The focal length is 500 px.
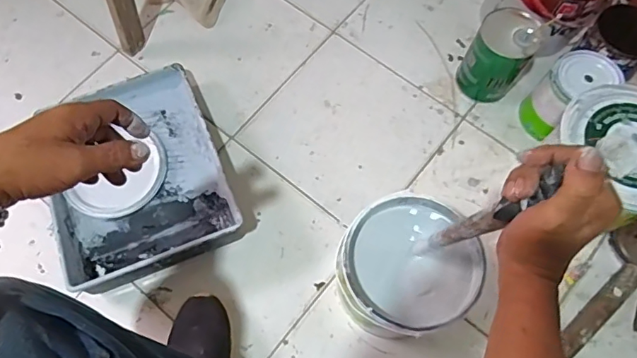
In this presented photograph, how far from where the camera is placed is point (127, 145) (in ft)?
1.30

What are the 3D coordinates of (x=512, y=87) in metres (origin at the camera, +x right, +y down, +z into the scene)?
(0.368, -0.173, 0.976)

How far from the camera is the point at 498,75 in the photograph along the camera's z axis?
0.89m

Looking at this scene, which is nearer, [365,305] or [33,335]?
[33,335]

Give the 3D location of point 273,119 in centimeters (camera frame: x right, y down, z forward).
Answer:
(-8.5, -11.2, 93.2)

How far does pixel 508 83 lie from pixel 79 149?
759mm

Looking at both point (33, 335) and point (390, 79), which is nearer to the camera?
point (33, 335)

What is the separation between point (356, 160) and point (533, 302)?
55.2 centimetres

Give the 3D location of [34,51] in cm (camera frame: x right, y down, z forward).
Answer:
(-59.5, -26.8, 100.8)

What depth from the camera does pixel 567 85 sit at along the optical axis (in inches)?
32.88

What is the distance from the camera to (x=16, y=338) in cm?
33.3

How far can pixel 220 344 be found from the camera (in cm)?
72.5

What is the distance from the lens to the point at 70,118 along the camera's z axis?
0.38 m

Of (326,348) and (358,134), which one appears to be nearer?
(326,348)

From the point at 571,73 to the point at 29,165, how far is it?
2.637 feet

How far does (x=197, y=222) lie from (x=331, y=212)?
236mm

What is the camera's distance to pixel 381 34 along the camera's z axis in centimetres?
102.2

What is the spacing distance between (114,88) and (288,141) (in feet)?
1.13

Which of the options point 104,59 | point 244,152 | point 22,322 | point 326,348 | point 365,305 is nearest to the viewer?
point 22,322

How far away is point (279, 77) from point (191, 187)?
0.29m

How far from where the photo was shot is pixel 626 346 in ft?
2.63

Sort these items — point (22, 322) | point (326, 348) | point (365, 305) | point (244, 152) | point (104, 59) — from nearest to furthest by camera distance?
point (22, 322) → point (365, 305) → point (326, 348) → point (244, 152) → point (104, 59)

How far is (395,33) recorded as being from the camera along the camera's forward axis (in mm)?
1026
